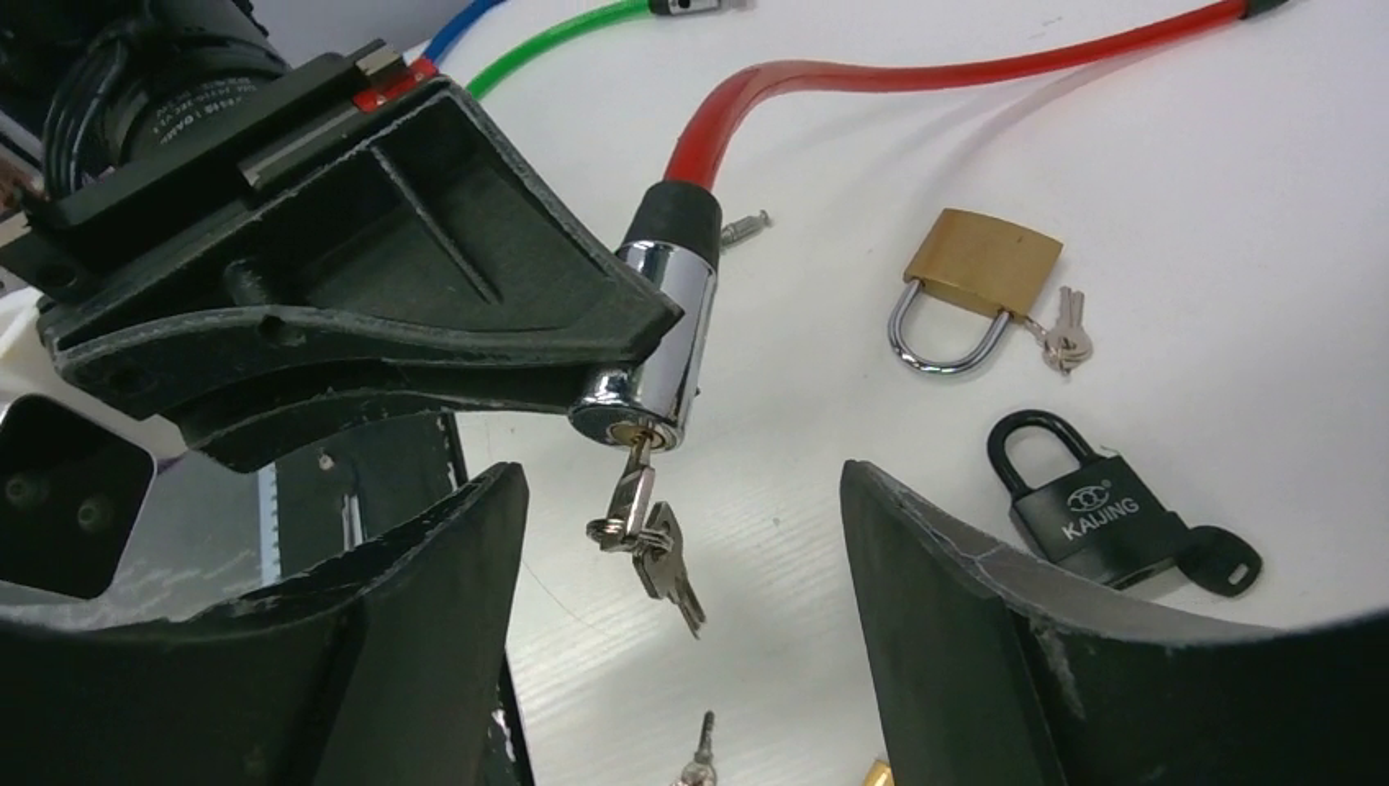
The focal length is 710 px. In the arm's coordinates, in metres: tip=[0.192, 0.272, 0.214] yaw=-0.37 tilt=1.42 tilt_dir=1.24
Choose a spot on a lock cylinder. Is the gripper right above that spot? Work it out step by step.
Lock cylinder: at (656, 369)
Spot straight below the gripper: (683, 474)
Gap right in the image ≈ -0.001 m
Gap up in the image ≈ 0.014 m
Image right, in the arm's axes = (cos(yaw), sin(yaw)) = (cos(-0.37), sin(-0.37)) = (0.932, -0.362)
Image up, in the arm's axes = (-sin(yaw), cos(yaw)) = (0.362, 0.932)
Move = gap right * image right + gap up * image up = -0.001 * (0.932, -0.362) + 0.014 * (0.362, 0.932) = (0.004, 0.013) m
New position = tip + move = (0.192, 0.272) + (0.004, 0.013) = (0.196, 0.285) m
Distance to move = sqrt(0.004^2 + 0.013^2) = 0.014 m
Lined up (within 0.02 m)? 0.014 < 0.02, so yes
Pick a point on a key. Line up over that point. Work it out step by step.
Key: at (631, 492)
Spot straight below the gripper: (683, 474)
Gap right in the image ≈ -0.008 m
Gap up in the image ≈ -0.008 m
Image right, in the arm's axes = (cos(yaw), sin(yaw)) = (cos(-0.37), sin(-0.37)) = (0.932, -0.362)
Image up, in the arm's axes = (-sin(yaw), cos(yaw)) = (0.362, 0.932)
Move = gap right * image right + gap up * image up = -0.008 * (0.932, -0.362) + (-0.008) * (0.362, 0.932) = (-0.010, -0.005) m
New position = tip + move = (0.192, 0.272) + (-0.010, -0.005) = (0.182, 0.267) m
Distance to move = sqrt((-0.010)^2 + (-0.005)^2) = 0.011 m
Lined up before moving (within 0.02 m)? 0.011 < 0.02, so yes
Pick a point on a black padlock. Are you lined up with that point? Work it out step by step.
Black padlock: at (1093, 510)
Spot straight below the gripper: (683, 474)
Gap right in the image ≈ 0.131 m
Gap up in the image ≈ 0.047 m (measured parallel to the ground, though from here the point appears below the landing spot)
Image right, in the arm's axes = (cos(yaw), sin(yaw)) = (cos(-0.37), sin(-0.37)) = (0.932, -0.362)
Image up, in the arm's axes = (-sin(yaw), cos(yaw)) = (0.362, 0.932)
Move = gap right * image right + gap up * image up = 0.131 * (0.932, -0.362) + 0.047 * (0.362, 0.932) = (0.139, -0.004) m
New position = tip + move = (0.192, 0.272) + (0.139, -0.004) = (0.331, 0.268) m
Distance to move = sqrt(0.139^2 + (-0.004)^2) = 0.139 m
Lined up (within 0.02 m)? 0.139 >= 0.02, so no
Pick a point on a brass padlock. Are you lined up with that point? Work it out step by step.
Brass padlock: at (975, 271)
Spot straight below the gripper: (683, 474)
Gap right in the image ≈ 0.112 m
Gap up in the image ≈ 0.185 m
Image right, in the arm's axes = (cos(yaw), sin(yaw)) = (cos(-0.37), sin(-0.37)) = (0.932, -0.362)
Image up, in the arm's axes = (-sin(yaw), cos(yaw)) = (0.362, 0.932)
Move = gap right * image right + gap up * image up = 0.112 * (0.932, -0.362) + 0.185 * (0.362, 0.932) = (0.171, 0.132) m
New position = tip + move = (0.192, 0.272) + (0.171, 0.132) = (0.363, 0.404) m
Distance to move = sqrt(0.171^2 + 0.132^2) = 0.216 m
Lined up (within 0.02 m)? 0.216 >= 0.02, so no
